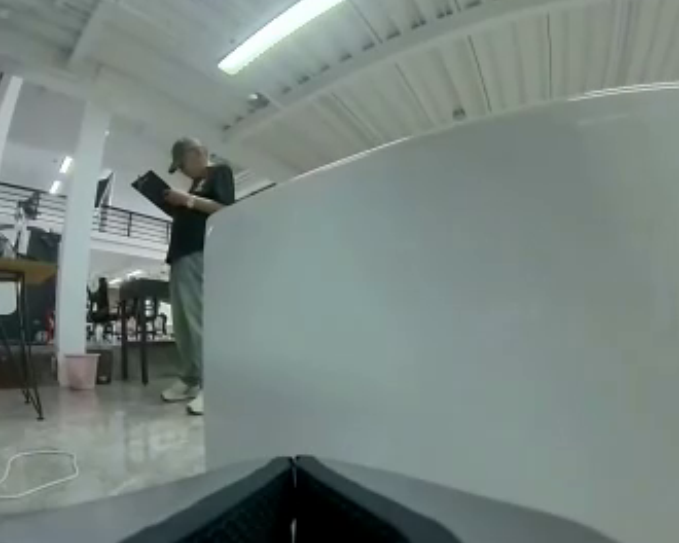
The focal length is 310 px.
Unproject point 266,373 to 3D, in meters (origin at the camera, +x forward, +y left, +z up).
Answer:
(0.305, 0.075, -0.106)

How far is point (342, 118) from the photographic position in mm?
3784

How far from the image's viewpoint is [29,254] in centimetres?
205.0

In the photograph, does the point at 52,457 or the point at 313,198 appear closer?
the point at 313,198

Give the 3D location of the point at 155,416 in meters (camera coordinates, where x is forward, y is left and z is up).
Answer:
(1.349, 0.961, -0.759)

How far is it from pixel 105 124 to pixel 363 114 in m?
2.89

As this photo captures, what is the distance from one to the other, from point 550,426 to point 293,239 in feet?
0.87

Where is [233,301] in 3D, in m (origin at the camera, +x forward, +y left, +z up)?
(0.341, 0.121, -0.033)

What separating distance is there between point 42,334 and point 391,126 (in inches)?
182.62

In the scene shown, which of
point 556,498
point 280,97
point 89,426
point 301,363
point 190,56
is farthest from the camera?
point 280,97

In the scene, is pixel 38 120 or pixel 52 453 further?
pixel 38 120

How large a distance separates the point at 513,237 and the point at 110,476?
113.7 cm

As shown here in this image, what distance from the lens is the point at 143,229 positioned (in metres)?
8.11

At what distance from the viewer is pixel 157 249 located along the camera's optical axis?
331.58 inches

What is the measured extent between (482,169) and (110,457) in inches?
51.05

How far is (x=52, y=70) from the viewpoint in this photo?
6.339 feet

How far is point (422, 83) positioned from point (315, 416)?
381.9cm

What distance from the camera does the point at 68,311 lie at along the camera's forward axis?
1.99m

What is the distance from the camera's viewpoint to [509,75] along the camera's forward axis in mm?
3016

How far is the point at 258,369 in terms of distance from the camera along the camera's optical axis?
0.31 metres

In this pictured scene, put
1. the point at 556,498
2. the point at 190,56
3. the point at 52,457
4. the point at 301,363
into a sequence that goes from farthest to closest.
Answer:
the point at 190,56 → the point at 52,457 → the point at 301,363 → the point at 556,498

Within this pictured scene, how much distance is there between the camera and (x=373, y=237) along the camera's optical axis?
0.27m

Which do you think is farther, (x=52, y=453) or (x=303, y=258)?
(x=52, y=453)
